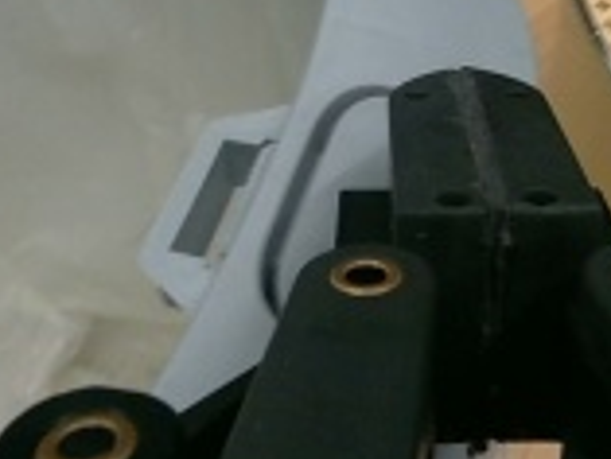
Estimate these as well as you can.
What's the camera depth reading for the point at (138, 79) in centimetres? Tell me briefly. Somewhere near 23.7 cm.
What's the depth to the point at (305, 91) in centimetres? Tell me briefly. About 12.0 cm.
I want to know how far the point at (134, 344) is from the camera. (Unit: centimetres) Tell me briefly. Roughly 33.5 cm from the viewpoint.
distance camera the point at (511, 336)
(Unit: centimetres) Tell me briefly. Depth: 8.5 cm.
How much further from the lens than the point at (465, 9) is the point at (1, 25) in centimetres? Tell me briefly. Approximately 9.7 cm.
